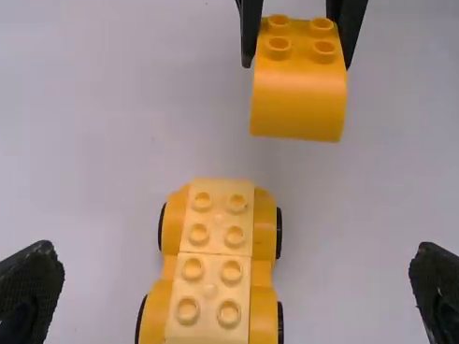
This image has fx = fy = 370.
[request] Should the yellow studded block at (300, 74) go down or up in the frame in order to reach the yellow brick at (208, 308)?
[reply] down
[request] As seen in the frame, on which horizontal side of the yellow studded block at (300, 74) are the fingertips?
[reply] left
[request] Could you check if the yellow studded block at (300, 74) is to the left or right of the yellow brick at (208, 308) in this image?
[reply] right
